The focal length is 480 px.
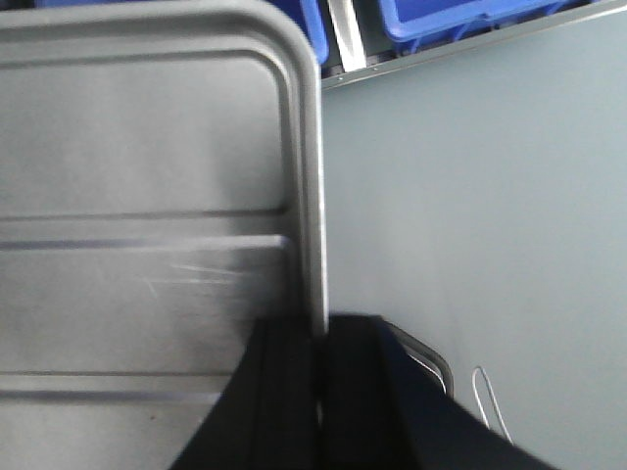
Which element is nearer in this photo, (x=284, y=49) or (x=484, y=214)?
(x=284, y=49)

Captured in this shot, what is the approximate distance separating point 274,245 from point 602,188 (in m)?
0.998

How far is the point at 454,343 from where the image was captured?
3.329 feet

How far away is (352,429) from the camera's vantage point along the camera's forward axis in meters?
0.078

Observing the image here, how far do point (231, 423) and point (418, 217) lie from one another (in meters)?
0.929

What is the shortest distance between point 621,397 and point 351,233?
62.6 cm

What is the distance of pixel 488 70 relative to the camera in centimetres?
93.3

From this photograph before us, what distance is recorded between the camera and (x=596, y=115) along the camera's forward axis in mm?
935

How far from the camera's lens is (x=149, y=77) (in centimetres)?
11.8

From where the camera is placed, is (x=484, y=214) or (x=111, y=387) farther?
(x=484, y=214)

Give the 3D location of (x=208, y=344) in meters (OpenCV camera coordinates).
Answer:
(-0.028, 0.033, 0.128)

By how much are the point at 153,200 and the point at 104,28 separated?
4.0 cm

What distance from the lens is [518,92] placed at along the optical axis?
3.063 feet

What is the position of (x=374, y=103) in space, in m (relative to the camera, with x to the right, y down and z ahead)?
(0.122, -0.228, 0.960)

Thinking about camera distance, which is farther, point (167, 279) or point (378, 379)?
point (167, 279)

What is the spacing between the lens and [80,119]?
114 millimetres

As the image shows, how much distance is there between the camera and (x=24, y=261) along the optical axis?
0.409ft
